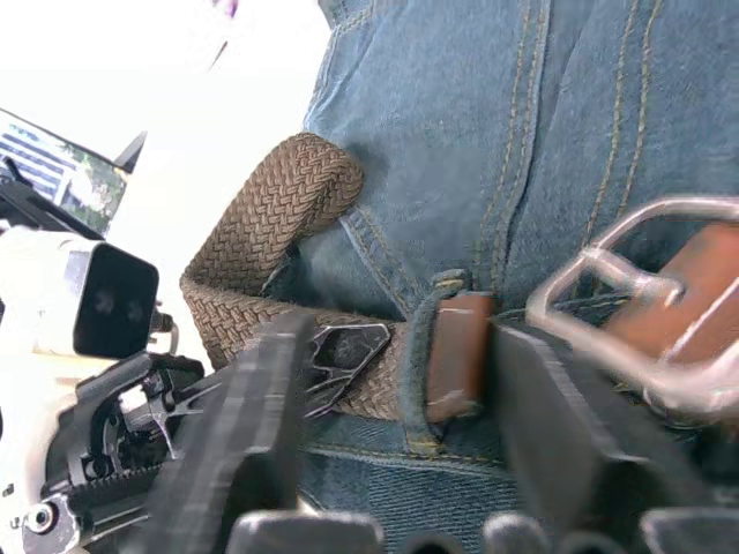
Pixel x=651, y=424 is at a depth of 0.064 metres.
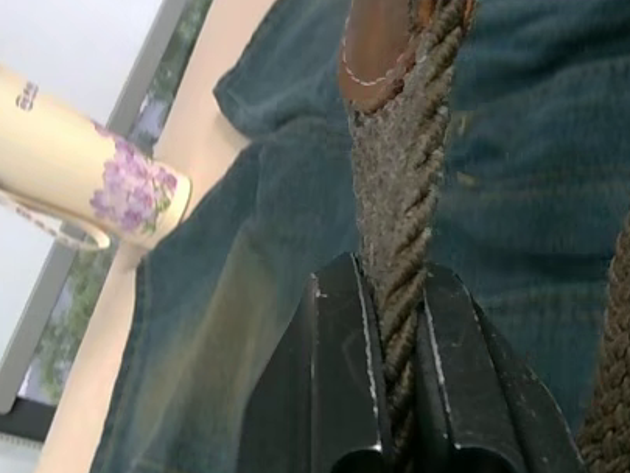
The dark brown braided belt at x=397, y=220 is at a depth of 0.074 metres.
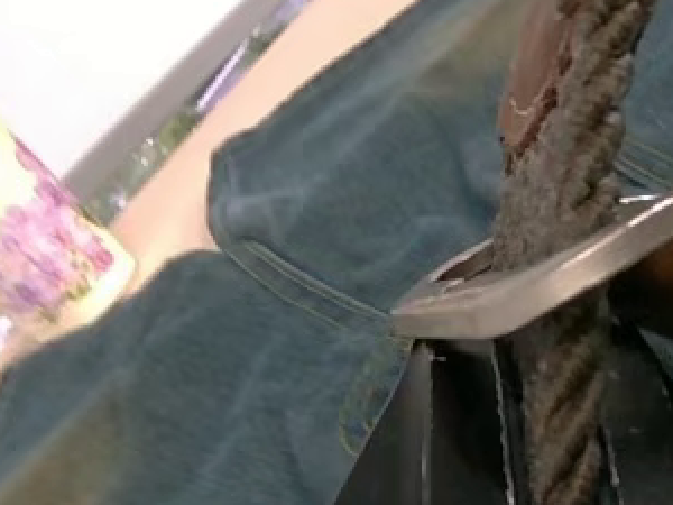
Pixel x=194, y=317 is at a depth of 0.310 metres.
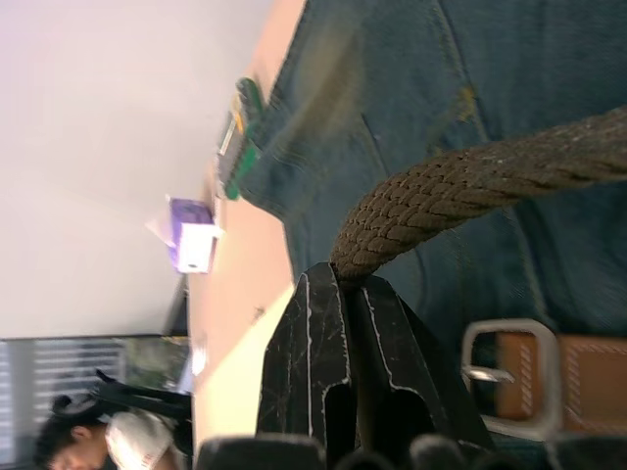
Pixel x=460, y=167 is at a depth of 0.067 metres.
